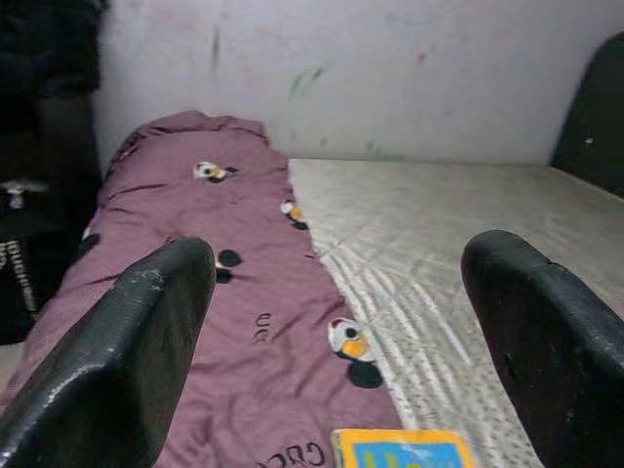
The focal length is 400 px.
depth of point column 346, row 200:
1.155 m.
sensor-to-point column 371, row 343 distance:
0.646 m.
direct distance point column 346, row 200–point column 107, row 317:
1.104 m.
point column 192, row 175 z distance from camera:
1.093 m.
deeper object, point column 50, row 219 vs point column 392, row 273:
Point column 50, row 219.
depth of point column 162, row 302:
0.070 m.
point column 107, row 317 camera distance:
0.063 m.
